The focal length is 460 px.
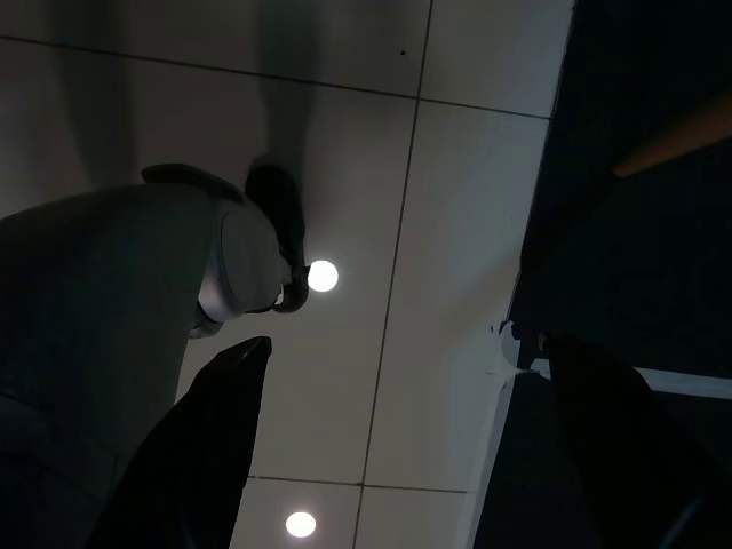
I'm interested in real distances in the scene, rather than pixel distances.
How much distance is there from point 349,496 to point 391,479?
0.069m

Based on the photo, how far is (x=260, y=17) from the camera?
518 mm

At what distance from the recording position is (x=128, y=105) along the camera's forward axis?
0.533 meters

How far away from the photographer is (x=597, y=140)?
568 millimetres

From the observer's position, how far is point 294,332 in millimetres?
620

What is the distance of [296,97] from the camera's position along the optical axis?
54.4 cm

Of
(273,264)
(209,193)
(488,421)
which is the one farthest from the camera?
(488,421)

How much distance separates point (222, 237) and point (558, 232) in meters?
0.476

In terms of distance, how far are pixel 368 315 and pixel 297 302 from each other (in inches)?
3.77

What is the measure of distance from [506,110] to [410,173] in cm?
13.8

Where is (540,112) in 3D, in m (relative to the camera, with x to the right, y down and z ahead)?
(0.212, -0.191, 0.564)

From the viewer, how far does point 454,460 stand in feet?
2.242

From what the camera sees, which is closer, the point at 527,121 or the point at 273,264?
the point at 273,264

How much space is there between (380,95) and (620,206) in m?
0.334

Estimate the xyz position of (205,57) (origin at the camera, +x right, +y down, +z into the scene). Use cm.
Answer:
(-18.3, -24.1, 52.7)

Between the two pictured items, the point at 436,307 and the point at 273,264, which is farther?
the point at 436,307

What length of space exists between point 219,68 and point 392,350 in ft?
1.353

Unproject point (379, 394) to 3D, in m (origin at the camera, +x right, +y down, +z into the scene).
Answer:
(0.018, 0.175, 0.651)

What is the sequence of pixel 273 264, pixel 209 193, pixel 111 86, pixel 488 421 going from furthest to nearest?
pixel 488 421, pixel 111 86, pixel 273 264, pixel 209 193

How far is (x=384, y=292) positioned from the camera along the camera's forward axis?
0.612 m

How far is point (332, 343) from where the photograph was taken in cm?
62.7

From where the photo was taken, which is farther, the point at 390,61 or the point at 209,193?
the point at 390,61

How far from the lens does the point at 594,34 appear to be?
0.544m
